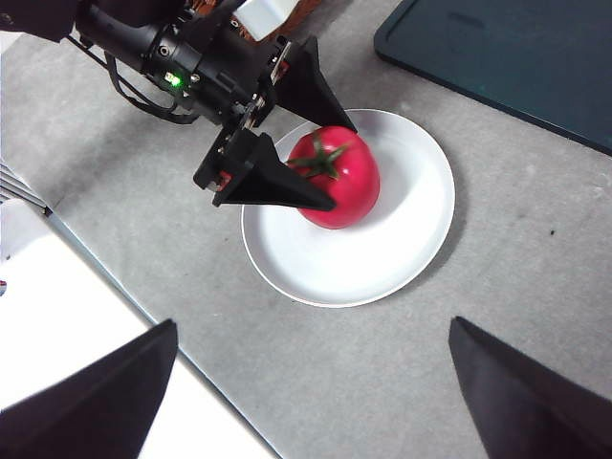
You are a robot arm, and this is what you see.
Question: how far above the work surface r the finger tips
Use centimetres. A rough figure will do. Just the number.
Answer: 22

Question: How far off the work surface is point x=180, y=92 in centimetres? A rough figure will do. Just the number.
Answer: 16

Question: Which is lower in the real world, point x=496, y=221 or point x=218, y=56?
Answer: point x=496, y=221

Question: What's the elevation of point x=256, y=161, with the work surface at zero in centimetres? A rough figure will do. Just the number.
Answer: 13

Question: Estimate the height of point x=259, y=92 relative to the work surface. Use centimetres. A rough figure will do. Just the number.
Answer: 14

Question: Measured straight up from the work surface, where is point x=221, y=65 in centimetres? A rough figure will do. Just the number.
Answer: 16

